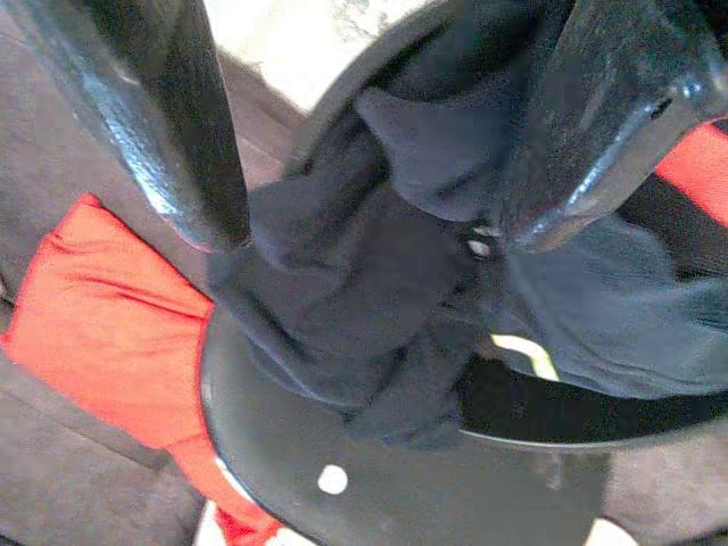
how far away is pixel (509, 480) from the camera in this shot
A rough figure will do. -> 390 millimeters
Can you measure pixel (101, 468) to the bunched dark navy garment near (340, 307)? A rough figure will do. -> 726 millimeters
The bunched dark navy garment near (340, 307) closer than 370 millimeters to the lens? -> Yes
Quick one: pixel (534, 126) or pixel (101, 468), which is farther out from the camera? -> Pixel (101, 468)
